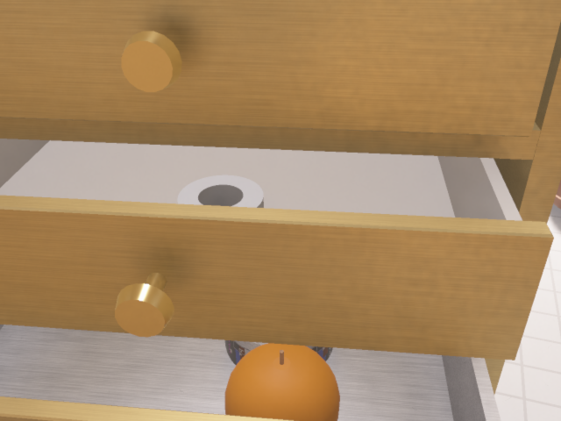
Query: Looking at this photo, what's the depth of point column 462, row 389 (inches)? Format: JSON
Result: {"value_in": 14}
Query: Based on this photo, what's the distance between point column 320, row 320 and point column 182, row 341 (inches)? Format: JSON
Result: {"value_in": 7}
Query: need distance point column 12, row 180 to point column 156, row 189
Use inches. Format: JSON
Result: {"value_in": 5}
Query: Which is farther away in this picture, point column 156, row 189 or point column 320, row 320? Format: JSON
Result: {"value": "point column 156, row 189"}
Query: How far are point column 462, row 389 and point column 415, row 385 from each other (inches)? Format: JSON
Result: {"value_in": 2}
